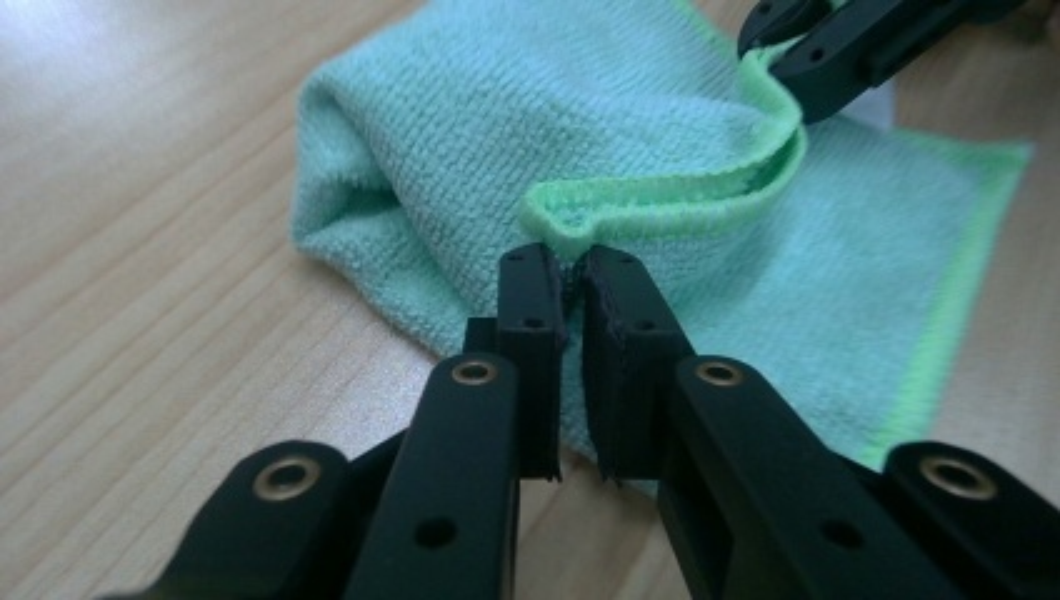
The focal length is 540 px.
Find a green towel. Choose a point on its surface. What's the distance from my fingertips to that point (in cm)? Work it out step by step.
Where the fingertips would meet: at (578, 309), depth ≈ 11.2 cm
Green towel: at (568, 123), depth ≈ 9.8 cm
Ahead = object depth - fingertip depth = 9.8 - 11.2 = -1.4 cm
Right of the fingertips ≈ -0.3 cm
Down from the fingertips ≈ -3.4 cm
Straight-line distance = √(ahead² + right² + down²) = √((-1.4)² + (-0.3)² + (-3.4)²) = 3.7 cm
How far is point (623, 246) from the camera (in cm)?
10.1
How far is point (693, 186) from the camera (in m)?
0.099
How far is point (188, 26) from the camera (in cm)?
16.5
